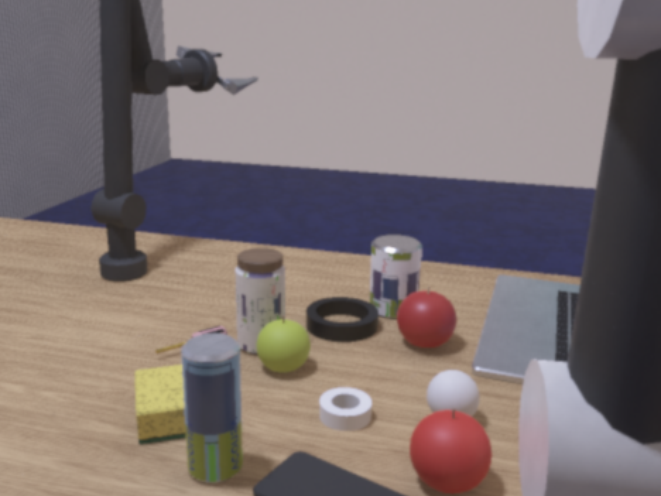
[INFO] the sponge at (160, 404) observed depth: 67.8 cm.
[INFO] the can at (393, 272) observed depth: 95.1 cm.
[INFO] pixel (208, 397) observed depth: 58.8 cm.
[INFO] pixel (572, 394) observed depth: 41.9 cm.
